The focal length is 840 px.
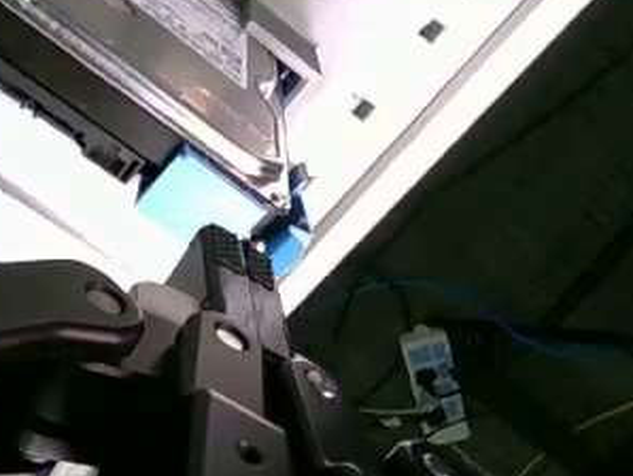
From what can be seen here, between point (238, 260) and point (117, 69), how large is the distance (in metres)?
0.07

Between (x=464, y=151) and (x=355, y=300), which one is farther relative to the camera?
(x=355, y=300)

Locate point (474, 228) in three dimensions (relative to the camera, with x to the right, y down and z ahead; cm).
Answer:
(22.9, -1.1, 131.5)

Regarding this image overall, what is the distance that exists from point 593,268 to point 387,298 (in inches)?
11.87

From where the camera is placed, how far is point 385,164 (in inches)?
14.86

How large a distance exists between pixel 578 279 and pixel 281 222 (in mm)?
1218

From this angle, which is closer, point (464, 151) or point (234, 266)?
point (234, 266)

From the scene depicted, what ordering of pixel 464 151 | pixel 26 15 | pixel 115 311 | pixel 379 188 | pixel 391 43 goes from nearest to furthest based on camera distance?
pixel 115 311, pixel 26 15, pixel 391 43, pixel 379 188, pixel 464 151

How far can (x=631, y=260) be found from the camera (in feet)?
4.43

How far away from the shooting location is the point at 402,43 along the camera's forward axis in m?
0.35

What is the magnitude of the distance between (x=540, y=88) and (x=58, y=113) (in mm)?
1106

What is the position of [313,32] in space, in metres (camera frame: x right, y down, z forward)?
(-0.002, -0.079, 0.341)

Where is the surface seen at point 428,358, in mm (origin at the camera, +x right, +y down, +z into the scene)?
(178, 197, 1400)

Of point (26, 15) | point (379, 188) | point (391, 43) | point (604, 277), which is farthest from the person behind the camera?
point (604, 277)

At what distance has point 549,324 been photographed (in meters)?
1.38

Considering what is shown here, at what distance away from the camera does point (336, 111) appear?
1.197ft

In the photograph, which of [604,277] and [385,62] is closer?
[385,62]

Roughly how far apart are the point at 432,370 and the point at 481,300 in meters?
0.14

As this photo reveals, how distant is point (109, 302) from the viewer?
0.372ft

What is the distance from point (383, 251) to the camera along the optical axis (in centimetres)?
132.8

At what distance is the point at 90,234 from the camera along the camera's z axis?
0.38 meters

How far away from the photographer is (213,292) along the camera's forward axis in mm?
144

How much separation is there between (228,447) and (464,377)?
1.36 metres
